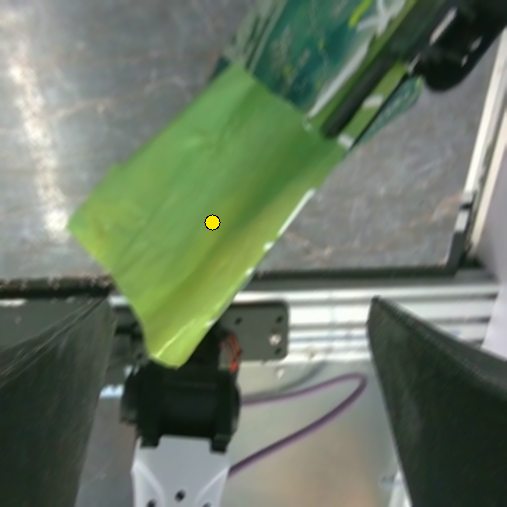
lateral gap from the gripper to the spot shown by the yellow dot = 0.5 inches left
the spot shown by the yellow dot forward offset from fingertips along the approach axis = 2.5 inches
